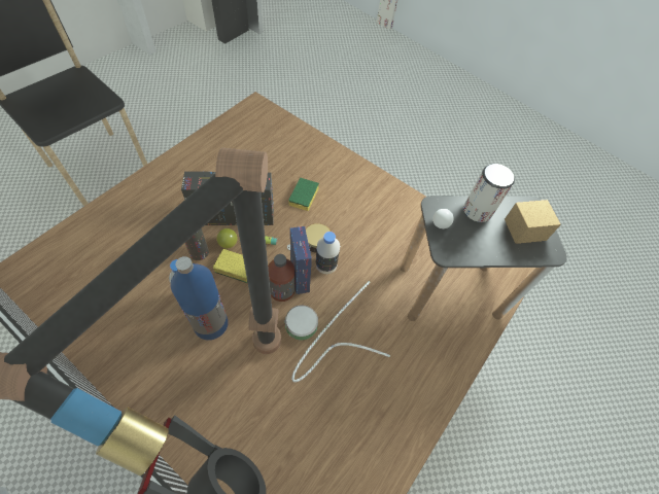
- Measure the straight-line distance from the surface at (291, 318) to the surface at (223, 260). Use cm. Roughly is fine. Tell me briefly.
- About 25 centimetres.
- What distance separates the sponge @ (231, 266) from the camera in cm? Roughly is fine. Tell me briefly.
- Roughly 114 centimetres from the viewpoint.
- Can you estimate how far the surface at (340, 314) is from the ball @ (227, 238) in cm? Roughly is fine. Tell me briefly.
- About 38 centimetres.
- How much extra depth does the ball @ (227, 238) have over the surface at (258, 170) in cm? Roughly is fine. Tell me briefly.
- About 63 centimetres.
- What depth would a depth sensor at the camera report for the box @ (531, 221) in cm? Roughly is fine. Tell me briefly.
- Approximately 87 centimetres.
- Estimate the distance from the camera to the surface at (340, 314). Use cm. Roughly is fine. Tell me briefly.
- About 112 centimetres.
